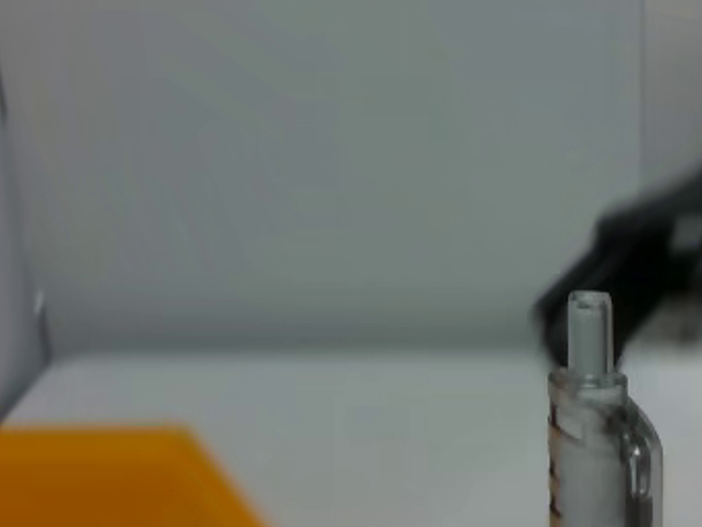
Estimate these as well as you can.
Question: distance camera the spot at pixel (470, 394)
A rough figure will do.
Answer: The camera sees the spot at pixel (470, 394) at a depth of 73 cm.

Question: Are the camera and the spot at pixel (377, 241) less than 40 cm apart?
Answer: no

Question: Where along the depth axis is the spot at pixel (698, 365), counting from the camera? A rough figure will do.
Answer: The picture puts the spot at pixel (698, 365) at a depth of 74 cm.

